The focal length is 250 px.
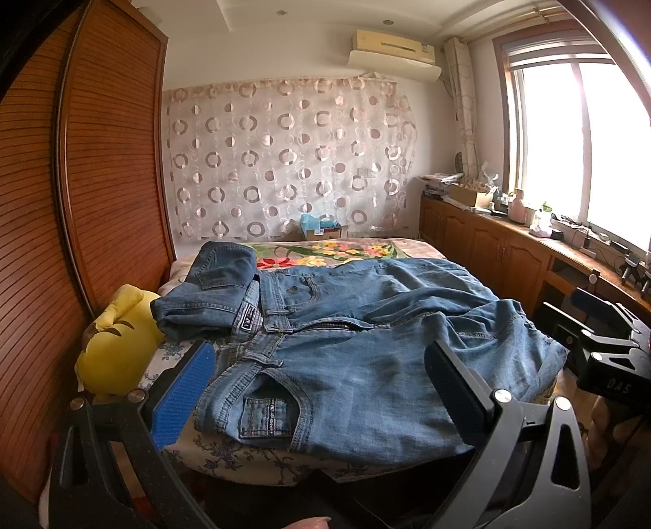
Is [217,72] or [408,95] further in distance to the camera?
[408,95]

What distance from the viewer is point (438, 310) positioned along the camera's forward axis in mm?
392

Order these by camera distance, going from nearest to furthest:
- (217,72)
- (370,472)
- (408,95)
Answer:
1. (370,472)
2. (217,72)
3. (408,95)

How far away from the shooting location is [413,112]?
1851 millimetres

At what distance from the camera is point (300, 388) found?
0.27m

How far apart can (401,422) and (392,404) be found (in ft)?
0.09

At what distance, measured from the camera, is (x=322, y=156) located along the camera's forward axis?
77.51 inches

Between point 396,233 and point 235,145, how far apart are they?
165.2 centimetres

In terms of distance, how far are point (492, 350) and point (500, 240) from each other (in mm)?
1352

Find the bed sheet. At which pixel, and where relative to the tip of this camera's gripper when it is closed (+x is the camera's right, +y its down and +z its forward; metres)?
(325, 250), offset (0.038, -0.163, 1.317)

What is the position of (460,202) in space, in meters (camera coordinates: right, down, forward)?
(1.121, -0.561, 1.714)

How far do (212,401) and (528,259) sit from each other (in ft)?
5.16

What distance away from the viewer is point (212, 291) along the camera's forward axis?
414 mm

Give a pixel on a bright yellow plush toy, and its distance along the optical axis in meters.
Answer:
(118, 346), 0.410 meters

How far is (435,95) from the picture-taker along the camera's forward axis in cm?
177.6

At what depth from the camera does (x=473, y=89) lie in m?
1.47

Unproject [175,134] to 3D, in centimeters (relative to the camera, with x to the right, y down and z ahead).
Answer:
(-125.0, -119.9, 167.3)

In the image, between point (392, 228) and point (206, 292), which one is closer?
point (206, 292)

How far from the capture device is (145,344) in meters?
0.49
